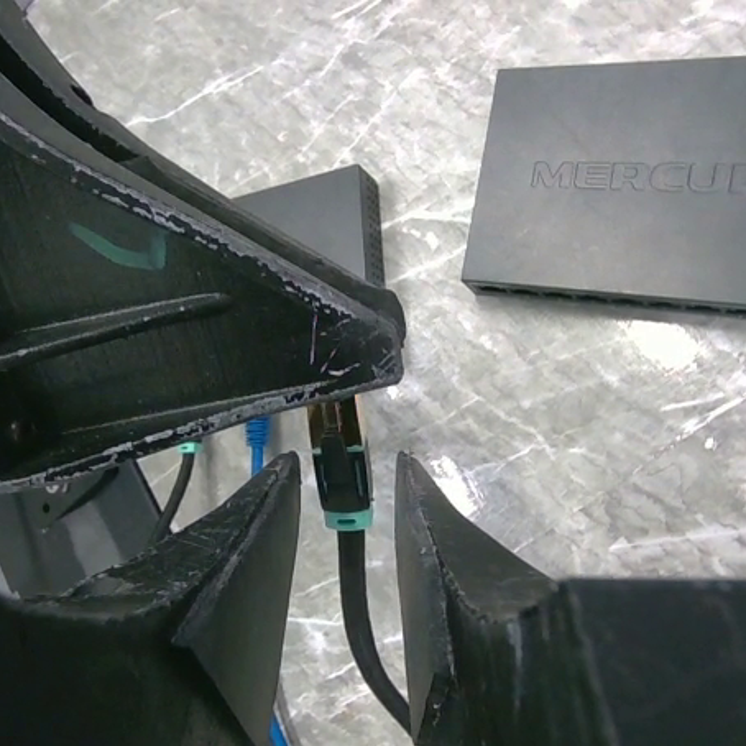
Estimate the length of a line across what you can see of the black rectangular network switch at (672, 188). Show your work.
Actual span: about 10.0 cm
Endpoints: (672, 63), (672, 304)
Apparent span = 304 - 63 = 241 px
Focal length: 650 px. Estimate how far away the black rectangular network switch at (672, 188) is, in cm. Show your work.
Distance = focal length * actual span / apparent span = 650 * 10.0 / 241 = 27.0 cm
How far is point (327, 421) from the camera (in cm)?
14.1
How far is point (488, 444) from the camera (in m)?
0.302
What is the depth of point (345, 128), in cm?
35.1
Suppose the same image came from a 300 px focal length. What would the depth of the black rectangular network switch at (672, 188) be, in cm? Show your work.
Distance = focal length * actual span / apparent span = 300 * 10.0 / 241 = 12.4 cm
